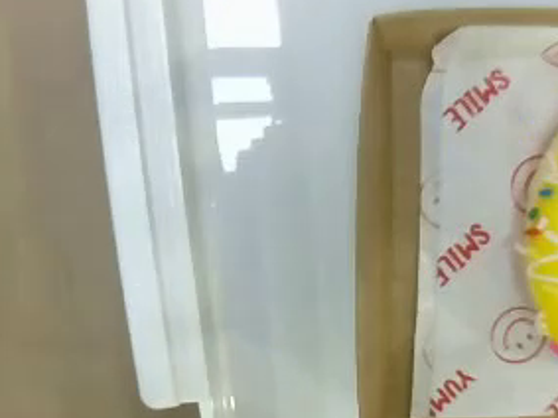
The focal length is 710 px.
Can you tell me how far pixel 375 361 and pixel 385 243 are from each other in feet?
0.113

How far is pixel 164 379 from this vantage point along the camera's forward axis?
0.187m

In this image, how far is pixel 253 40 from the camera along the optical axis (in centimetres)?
18.7

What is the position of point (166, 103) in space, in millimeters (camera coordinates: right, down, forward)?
(-28, -26, 175)

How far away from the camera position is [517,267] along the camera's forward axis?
0.200 meters

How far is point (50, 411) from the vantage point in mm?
220

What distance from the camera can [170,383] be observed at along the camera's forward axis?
0.613ft

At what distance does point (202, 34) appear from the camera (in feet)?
0.608

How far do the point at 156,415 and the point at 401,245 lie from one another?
0.094 metres

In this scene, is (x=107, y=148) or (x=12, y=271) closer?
(x=107, y=148)

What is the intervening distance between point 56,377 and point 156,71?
4.20 inches

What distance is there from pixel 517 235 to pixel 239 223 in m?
0.080

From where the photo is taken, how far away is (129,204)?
0.578ft

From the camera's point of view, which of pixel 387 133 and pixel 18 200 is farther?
pixel 18 200

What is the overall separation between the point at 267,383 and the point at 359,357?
3.3 centimetres

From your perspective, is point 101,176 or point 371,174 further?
point 101,176

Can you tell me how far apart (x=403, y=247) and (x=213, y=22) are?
0.080 meters

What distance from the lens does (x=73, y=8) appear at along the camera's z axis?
195 mm

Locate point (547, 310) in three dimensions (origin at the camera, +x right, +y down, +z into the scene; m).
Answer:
(0.071, 0.026, 0.178)

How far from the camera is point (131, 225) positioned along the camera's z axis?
177 millimetres

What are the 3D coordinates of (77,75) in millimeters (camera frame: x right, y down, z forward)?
(-58, -39, 198)
